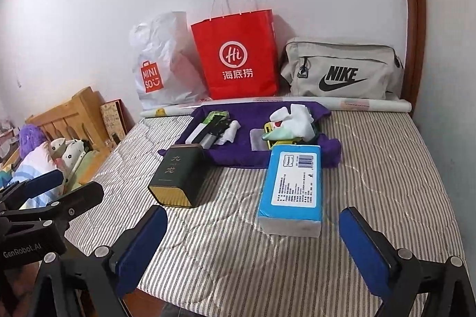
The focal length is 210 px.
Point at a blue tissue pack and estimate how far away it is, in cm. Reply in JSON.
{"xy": [290, 206], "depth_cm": 28.7}
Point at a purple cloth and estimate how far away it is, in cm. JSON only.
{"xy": [252, 115], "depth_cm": 58.3}
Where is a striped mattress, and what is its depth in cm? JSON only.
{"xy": [215, 265], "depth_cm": 28.9}
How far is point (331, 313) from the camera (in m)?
0.206
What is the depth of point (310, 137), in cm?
41.8
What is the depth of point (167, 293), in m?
0.253
